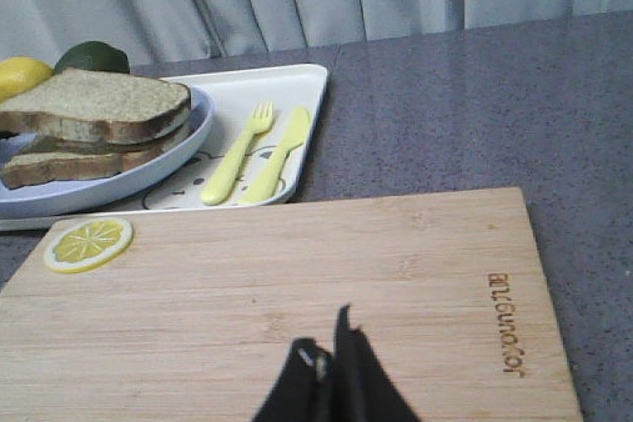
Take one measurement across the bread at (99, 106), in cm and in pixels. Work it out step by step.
Physical size: about 14.6 cm
Opposite edges: (12, 97), (187, 117)
Size in the image = sqrt((187 - 12)^2 + (117 - 97)^2) = 176 px
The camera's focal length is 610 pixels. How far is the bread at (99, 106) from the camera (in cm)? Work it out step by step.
Depth = focal length * physical size / size in the image = 610 * 14.6 / 176 = 50.6 cm
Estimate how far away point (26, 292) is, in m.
0.387
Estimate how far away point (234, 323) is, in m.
0.334
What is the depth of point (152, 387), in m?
0.305
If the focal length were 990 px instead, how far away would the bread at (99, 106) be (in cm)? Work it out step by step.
Depth = focal length * physical size / size in the image = 990 * 14.6 / 176 = 82.1 cm
